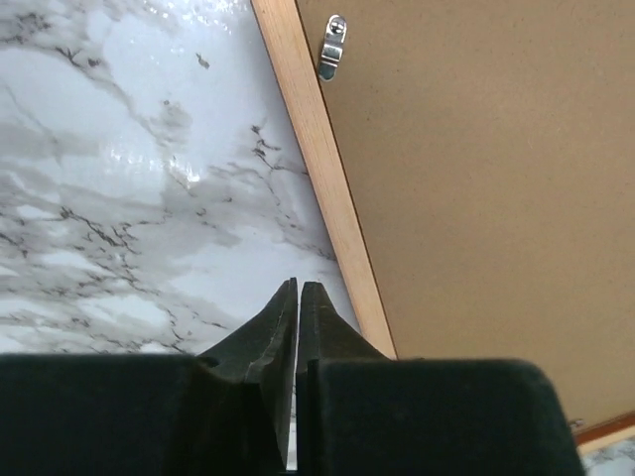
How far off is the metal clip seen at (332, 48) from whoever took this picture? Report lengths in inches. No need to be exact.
6

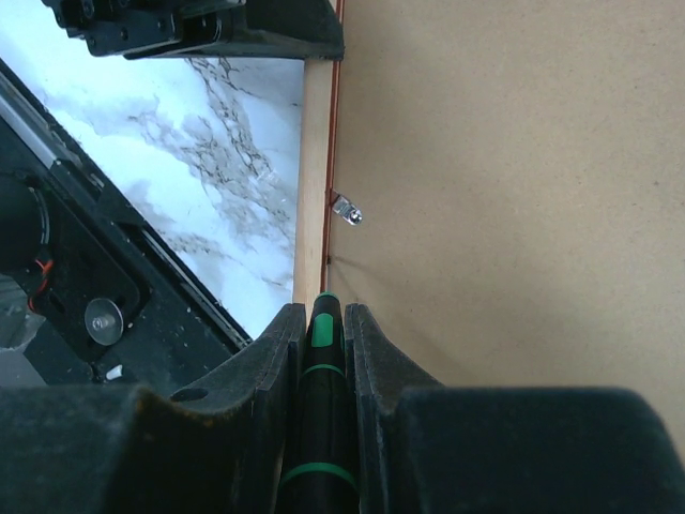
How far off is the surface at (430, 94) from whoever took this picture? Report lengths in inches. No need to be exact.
7

